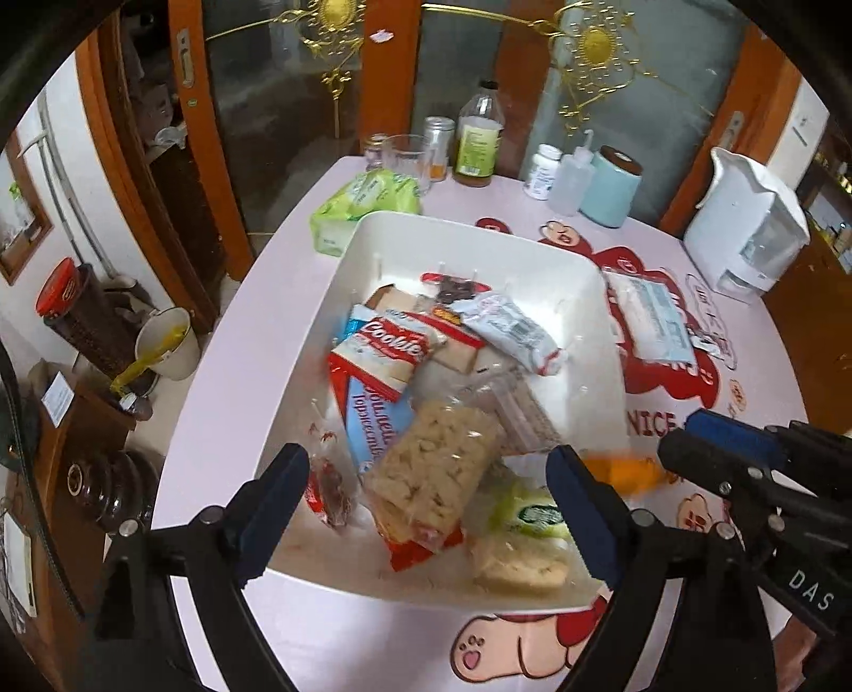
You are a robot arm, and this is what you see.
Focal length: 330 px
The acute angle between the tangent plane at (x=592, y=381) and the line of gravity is 2 deg.
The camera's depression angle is 56 deg.
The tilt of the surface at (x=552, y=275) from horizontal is 87 deg.
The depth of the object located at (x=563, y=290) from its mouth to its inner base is 82 mm.
